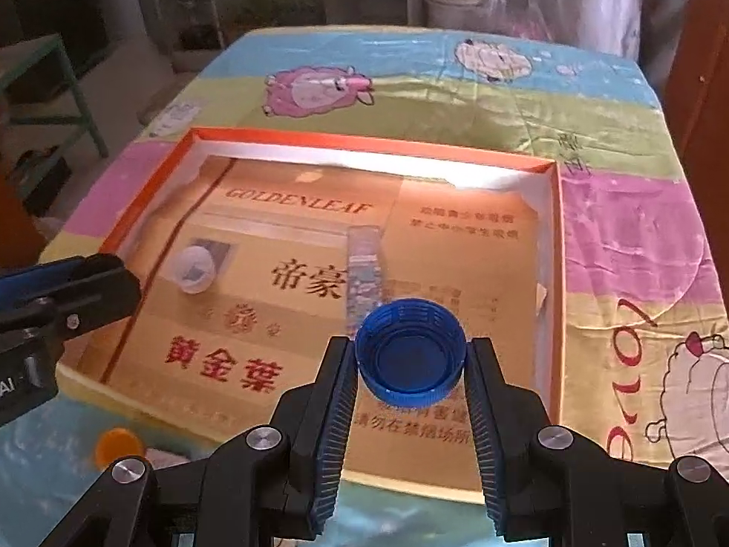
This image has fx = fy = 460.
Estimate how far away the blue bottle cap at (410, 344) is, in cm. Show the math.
True size: about 3.0 cm
Endpoints: (410, 298), (410, 407)
Size in pixels = 407 - 298 = 109 px
Depth = focal length * true size / size in pixels = 460 * 3.0 / 109 = 12.7 cm
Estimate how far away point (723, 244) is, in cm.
65.0
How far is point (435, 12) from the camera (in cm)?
163.3
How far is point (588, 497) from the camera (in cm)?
6.1
